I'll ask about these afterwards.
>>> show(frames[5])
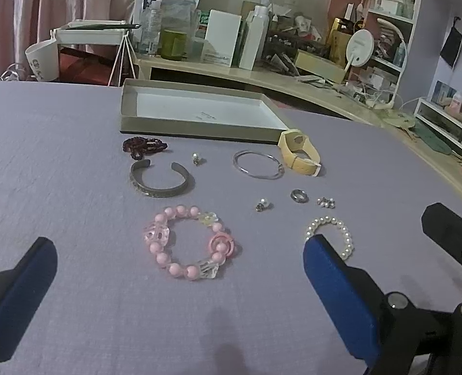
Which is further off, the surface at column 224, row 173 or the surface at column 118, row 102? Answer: The surface at column 118, row 102
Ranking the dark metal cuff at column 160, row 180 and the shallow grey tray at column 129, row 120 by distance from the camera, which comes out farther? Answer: The shallow grey tray
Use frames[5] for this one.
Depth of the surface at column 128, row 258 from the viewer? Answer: 231 millimetres
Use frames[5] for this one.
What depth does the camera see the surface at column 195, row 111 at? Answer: 521 millimetres
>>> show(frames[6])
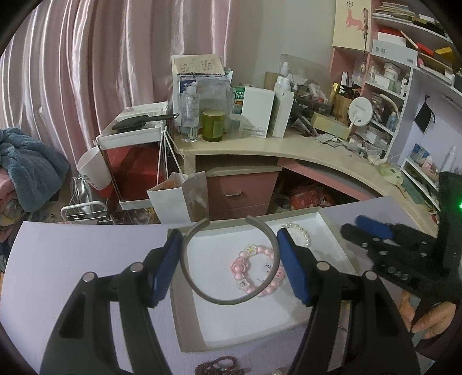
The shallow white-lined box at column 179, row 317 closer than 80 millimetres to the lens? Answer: No
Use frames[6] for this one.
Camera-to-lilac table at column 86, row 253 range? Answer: 221 millimetres
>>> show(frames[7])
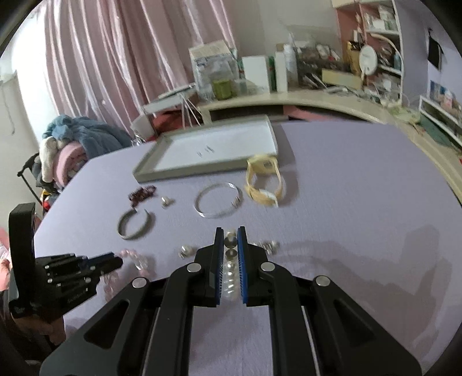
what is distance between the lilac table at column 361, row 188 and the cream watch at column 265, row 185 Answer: 160 millimetres
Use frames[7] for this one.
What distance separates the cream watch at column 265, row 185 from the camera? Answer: 275 millimetres
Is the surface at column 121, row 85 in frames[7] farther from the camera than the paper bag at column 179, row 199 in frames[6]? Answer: Yes
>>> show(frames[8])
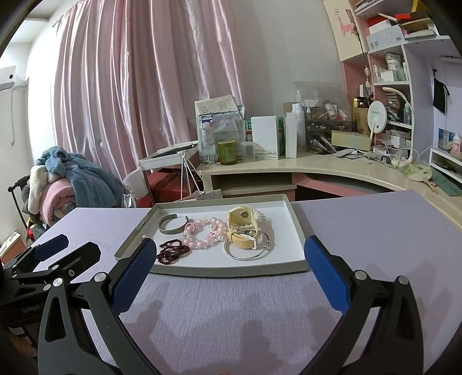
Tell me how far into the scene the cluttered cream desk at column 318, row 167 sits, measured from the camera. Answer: 608 millimetres
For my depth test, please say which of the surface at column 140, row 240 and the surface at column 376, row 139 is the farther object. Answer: The surface at column 376, row 139
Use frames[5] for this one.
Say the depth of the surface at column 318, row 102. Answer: 900 millimetres
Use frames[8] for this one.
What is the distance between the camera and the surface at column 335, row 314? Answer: 135 millimetres
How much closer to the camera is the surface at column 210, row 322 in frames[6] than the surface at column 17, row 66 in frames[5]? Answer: 679 millimetres
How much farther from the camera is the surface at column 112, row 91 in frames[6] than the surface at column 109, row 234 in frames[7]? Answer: 346 millimetres
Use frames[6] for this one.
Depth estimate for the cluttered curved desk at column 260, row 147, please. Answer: 602 millimetres
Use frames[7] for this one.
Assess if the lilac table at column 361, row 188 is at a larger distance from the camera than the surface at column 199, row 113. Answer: No
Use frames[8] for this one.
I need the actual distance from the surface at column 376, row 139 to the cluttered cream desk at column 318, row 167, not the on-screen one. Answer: 456 millimetres
